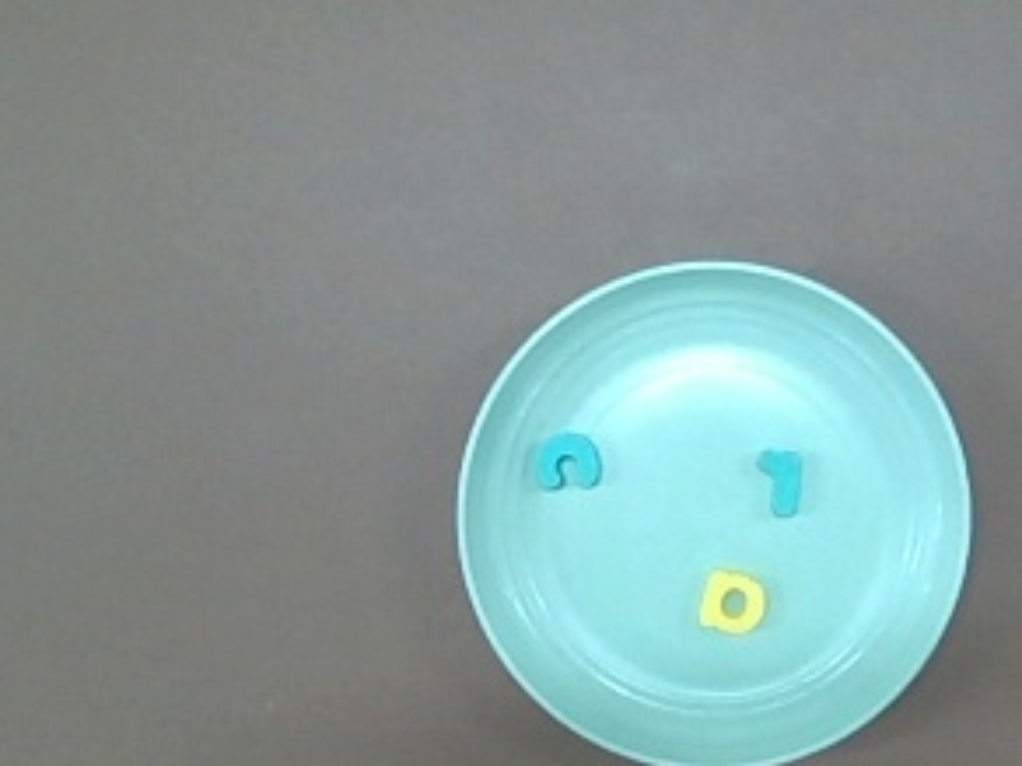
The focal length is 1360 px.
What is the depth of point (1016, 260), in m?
0.531
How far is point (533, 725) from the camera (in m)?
0.559
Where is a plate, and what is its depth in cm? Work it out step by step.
Pixel: (712, 480)
Opposite edges: (460, 517), (967, 517)
Size in pixels = 967 − 460 = 507 px
True size ≈ 19.4 cm
Distance = focal length × true size / size in pixels = 1360 × 19.4 / 507 = 52.0 cm
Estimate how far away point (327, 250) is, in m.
0.532
